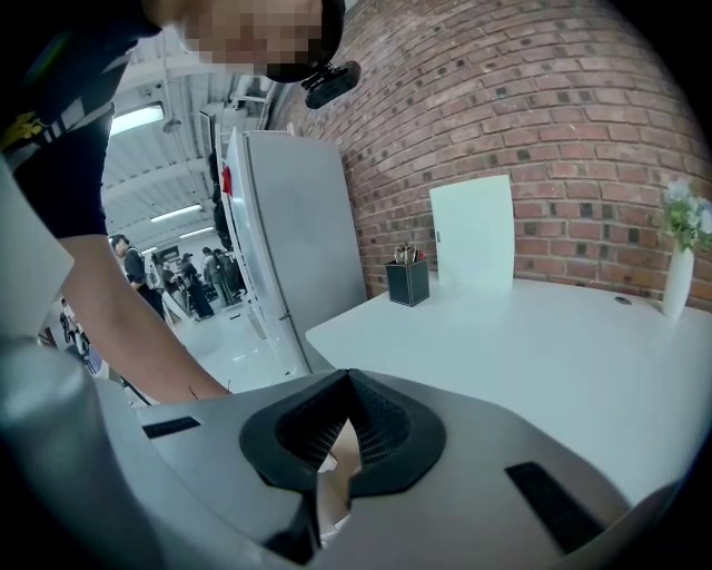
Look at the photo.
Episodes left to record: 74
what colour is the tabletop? white
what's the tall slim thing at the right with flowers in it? a vase
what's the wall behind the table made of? brick
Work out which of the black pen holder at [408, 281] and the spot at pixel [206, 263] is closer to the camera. the black pen holder at [408, 281]
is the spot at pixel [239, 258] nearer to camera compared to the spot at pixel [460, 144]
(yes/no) no
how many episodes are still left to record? There are 74 episodes left to record.
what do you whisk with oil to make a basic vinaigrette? vinegar
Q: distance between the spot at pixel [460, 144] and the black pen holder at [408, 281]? 0.550 m
